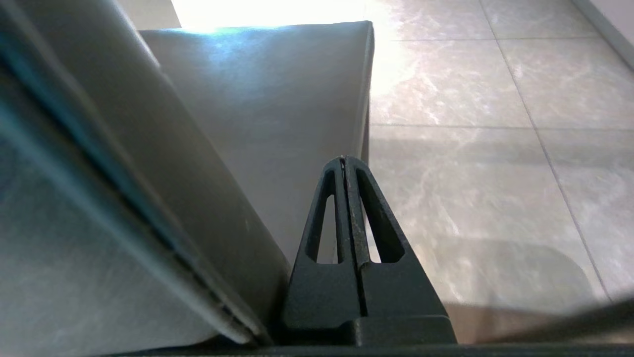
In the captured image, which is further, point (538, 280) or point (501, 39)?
point (501, 39)

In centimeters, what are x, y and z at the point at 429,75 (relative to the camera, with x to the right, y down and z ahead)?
(45.1, -42.5, 132.2)

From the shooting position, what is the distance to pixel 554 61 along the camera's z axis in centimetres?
129.7

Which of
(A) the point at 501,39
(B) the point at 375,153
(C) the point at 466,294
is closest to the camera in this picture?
(C) the point at 466,294

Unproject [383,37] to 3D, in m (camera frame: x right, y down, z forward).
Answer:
(0.304, -0.684, 1.556)

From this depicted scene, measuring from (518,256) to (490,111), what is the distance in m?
0.575

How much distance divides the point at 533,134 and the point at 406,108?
1.397ft

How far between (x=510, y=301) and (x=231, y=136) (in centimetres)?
75.3

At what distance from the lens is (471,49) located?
55.76 inches

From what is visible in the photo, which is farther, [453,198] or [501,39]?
[501,39]

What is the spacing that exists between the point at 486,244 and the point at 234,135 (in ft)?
2.540

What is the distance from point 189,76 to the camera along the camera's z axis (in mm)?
337

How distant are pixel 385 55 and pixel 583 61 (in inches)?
30.97

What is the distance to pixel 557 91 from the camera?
1.175 meters

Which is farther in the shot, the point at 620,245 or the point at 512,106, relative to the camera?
the point at 512,106

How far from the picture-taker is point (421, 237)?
0.850 m

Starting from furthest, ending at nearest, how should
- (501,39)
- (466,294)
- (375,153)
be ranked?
1. (501,39)
2. (375,153)
3. (466,294)

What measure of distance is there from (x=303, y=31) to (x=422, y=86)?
3.383ft

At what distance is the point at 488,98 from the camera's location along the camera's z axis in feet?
3.908

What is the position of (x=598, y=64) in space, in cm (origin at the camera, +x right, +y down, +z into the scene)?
(109.3, -44.6, 124.9)

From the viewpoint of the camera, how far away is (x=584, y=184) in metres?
0.908

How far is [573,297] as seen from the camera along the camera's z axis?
2.349 ft

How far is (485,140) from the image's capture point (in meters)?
1.055
